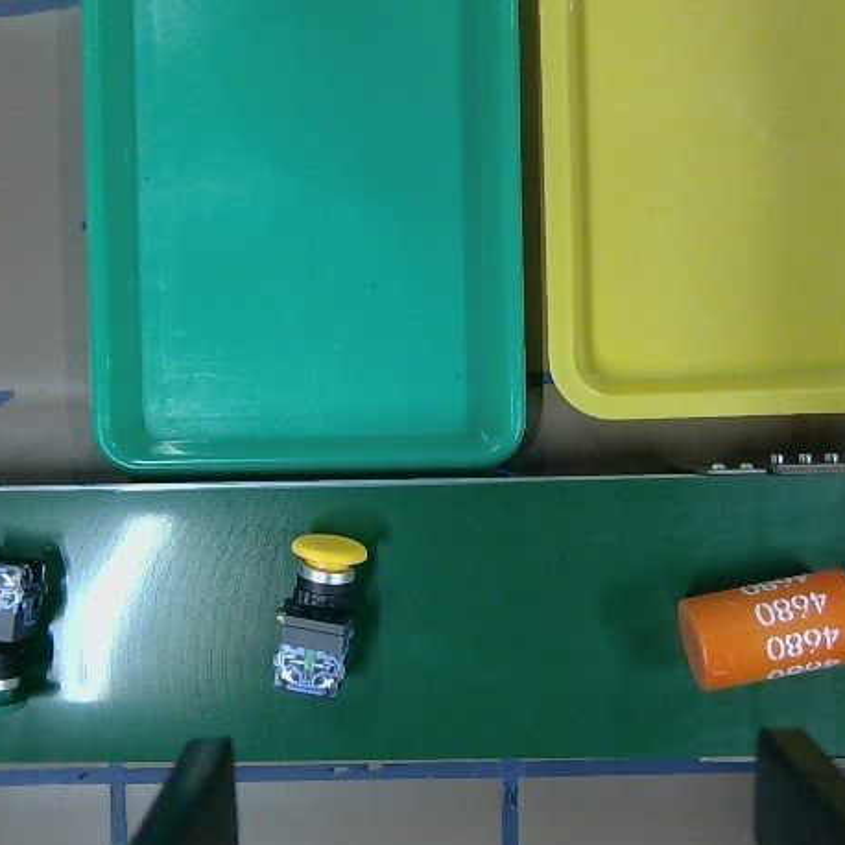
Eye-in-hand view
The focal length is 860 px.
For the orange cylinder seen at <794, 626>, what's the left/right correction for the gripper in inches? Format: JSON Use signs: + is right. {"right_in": 6.8}
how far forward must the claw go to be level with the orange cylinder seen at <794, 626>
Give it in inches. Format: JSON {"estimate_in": 10.5}
